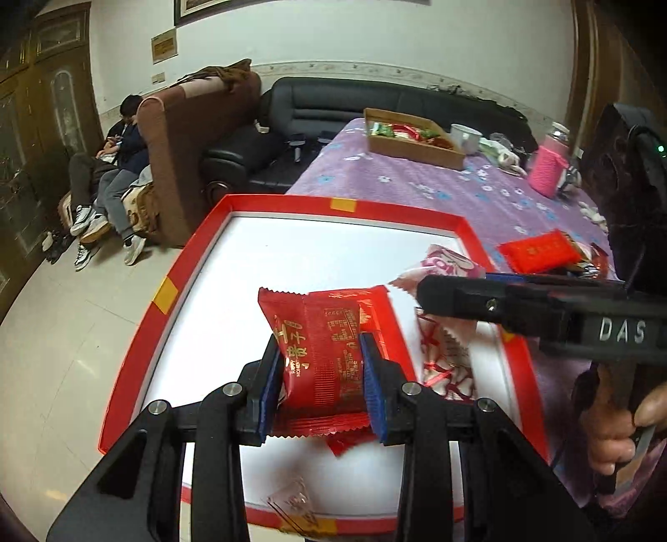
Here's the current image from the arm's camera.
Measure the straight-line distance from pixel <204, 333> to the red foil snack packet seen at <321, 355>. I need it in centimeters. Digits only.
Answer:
10.3
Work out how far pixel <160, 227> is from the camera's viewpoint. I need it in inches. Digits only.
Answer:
48.8
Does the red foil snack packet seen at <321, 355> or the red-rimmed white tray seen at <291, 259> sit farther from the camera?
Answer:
red-rimmed white tray
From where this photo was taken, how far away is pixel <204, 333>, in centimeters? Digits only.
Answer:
16.4
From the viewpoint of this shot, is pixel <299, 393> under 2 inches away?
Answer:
No
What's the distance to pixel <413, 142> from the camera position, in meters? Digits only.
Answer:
0.413
